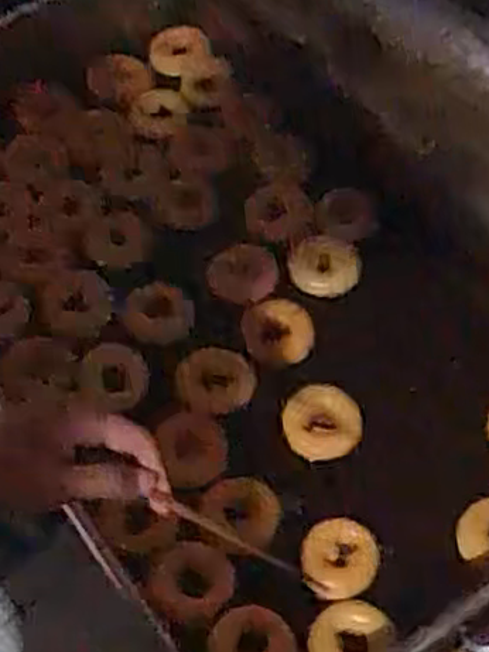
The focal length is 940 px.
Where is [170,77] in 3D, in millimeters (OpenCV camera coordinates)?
(-84, -284, 1141)

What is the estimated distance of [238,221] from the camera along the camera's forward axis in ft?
3.354

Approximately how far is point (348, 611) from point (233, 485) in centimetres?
15.5

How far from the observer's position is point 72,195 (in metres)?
1.058

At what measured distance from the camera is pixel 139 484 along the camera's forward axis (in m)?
0.555

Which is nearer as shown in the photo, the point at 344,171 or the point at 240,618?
the point at 240,618

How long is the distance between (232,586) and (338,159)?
48.6 cm

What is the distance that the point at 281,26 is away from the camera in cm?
104.9

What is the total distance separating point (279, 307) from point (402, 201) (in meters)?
0.175

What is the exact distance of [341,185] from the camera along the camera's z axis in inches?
41.17

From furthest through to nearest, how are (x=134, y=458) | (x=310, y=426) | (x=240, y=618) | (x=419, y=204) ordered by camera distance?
1. (x=419, y=204)
2. (x=310, y=426)
3. (x=240, y=618)
4. (x=134, y=458)

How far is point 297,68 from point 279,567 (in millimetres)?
540

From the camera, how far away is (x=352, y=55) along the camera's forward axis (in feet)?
3.310

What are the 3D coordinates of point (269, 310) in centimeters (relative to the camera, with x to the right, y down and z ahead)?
(2.6, -1.5, 97.0)

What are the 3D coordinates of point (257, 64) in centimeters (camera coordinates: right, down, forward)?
(1.6, -28.3, 107.3)

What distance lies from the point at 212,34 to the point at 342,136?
7.82 inches

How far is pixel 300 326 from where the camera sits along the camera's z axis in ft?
3.157

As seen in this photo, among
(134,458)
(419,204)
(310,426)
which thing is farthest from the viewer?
(419,204)

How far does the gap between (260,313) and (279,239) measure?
9.2 centimetres

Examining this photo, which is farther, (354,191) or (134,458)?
(354,191)

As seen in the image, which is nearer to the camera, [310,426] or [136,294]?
[310,426]

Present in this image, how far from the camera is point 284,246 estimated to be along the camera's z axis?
1.015 m

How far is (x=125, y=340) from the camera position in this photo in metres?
0.977
